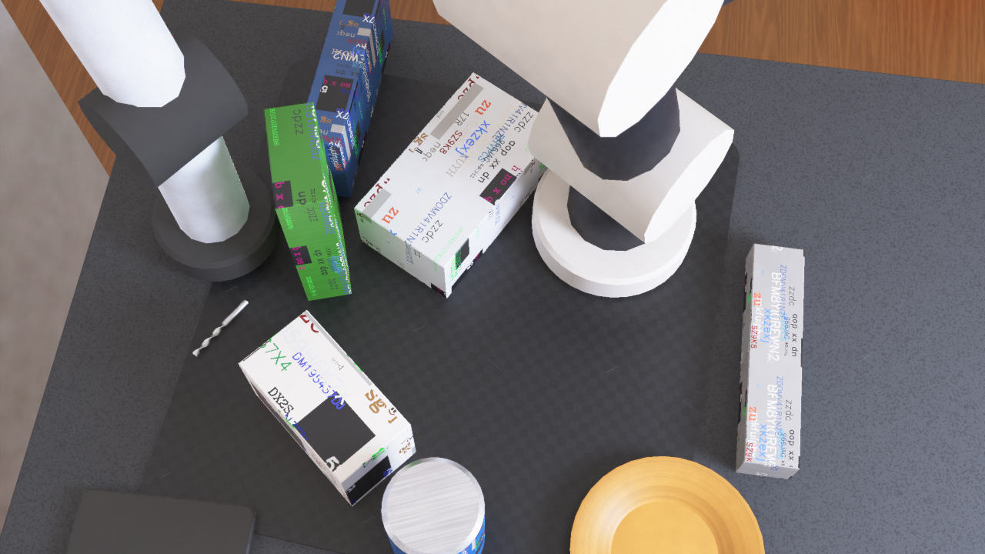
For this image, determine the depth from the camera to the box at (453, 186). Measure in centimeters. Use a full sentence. In this image, the depth of the box at (453, 186) is roughly 96.8 cm.
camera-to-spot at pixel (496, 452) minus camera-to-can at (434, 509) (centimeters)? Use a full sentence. The spot at pixel (496, 452) sits deeper in the scene than the can at (434, 509), by 13.0 cm.
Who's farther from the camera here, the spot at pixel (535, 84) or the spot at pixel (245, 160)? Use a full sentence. Given the spot at pixel (535, 84) and the spot at pixel (245, 160), the farther one from the lens is the spot at pixel (245, 160).
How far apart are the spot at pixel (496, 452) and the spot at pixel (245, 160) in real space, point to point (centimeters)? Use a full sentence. The distance separating the spot at pixel (496, 452) and the spot at pixel (245, 160) is roughly 36.2 cm.
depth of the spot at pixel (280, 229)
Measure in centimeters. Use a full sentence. The depth of the spot at pixel (280, 229) is 101.8 cm.
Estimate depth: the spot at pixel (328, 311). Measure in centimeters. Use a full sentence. Measured from the camera, the spot at pixel (328, 311) is 99.1 cm away.
